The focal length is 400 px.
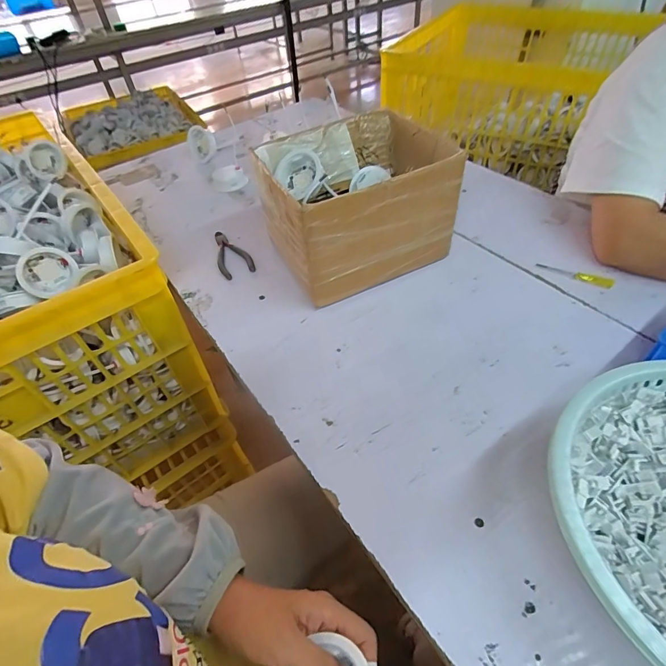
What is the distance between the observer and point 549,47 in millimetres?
1467

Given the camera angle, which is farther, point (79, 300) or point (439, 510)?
point (79, 300)

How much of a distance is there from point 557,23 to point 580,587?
180.4 centimetres

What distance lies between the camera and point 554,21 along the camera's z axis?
1.418 metres

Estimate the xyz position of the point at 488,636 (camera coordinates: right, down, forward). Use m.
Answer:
(0.118, 0.229, 0.299)

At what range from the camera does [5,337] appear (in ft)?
1.588

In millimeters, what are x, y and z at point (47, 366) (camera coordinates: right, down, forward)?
(-396, 47, 550)

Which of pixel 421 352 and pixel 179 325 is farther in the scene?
pixel 179 325

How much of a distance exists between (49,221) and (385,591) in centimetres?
107.2

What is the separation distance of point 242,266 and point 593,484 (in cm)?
51.7

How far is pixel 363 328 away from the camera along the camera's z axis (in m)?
0.518

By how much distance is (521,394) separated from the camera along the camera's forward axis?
1.417 feet

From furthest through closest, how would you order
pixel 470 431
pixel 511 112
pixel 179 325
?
pixel 511 112 → pixel 179 325 → pixel 470 431

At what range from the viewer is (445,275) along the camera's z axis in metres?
0.578

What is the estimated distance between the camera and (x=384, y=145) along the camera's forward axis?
0.611 meters

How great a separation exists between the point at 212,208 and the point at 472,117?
2.931 ft

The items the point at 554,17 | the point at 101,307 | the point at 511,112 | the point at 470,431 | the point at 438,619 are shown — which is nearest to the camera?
the point at 438,619

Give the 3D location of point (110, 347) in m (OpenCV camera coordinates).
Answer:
(-0.338, 0.022, 0.602)

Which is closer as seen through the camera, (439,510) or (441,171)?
(439,510)

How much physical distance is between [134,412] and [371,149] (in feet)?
2.005

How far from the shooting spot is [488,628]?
30.2 cm

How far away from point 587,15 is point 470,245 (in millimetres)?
1370

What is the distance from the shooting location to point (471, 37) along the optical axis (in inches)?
59.97
